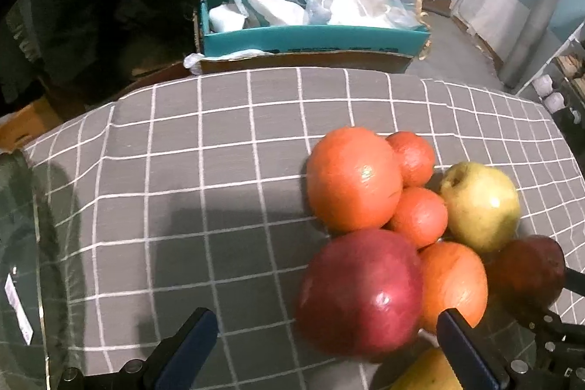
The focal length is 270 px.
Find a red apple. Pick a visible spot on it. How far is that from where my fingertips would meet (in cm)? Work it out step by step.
Where the fingertips would meet: pixel (325, 301), depth ≈ 13.1 cm
Red apple: pixel (362, 287), depth ≈ 11.0 cm
Forward = object depth − fingertip depth = 11.0 − 13.1 = -2.1 cm
Right of the fingertips ≈ 1.6 cm
Down from the fingertips ≈ -1.2 cm
Total distance = √(forward² + right² + down²) = √((-2.1)² + 1.6² + (-1.2)²) = 2.9 cm
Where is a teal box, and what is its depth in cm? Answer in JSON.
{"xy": [311, 37], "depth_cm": 28.5}
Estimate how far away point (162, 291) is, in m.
0.137
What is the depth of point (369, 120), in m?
0.211
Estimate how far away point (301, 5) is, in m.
0.299
